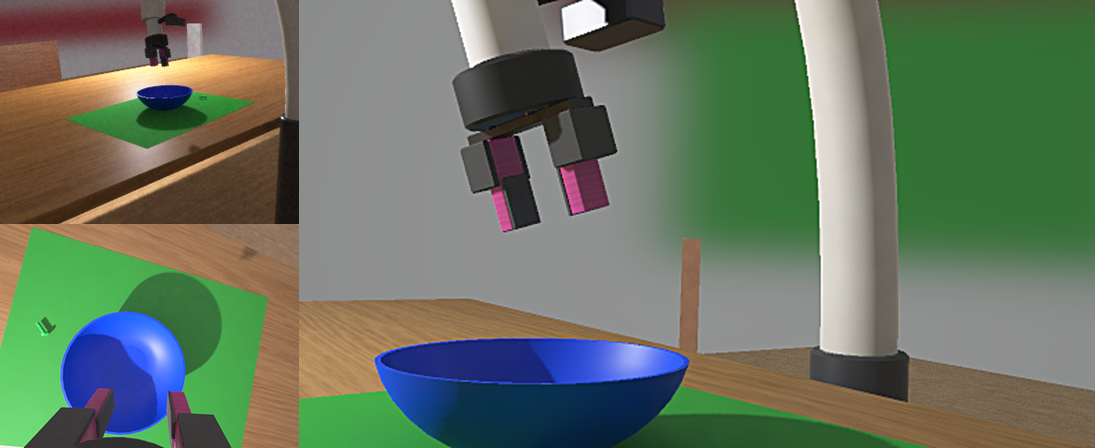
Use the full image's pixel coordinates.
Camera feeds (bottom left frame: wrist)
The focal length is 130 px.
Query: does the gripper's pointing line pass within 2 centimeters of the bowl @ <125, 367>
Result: nope
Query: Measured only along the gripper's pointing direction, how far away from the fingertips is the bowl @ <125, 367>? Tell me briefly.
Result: The remaining forward travel before the fingers are even with the bowl @ <125, 367> is 11.6 centimeters.
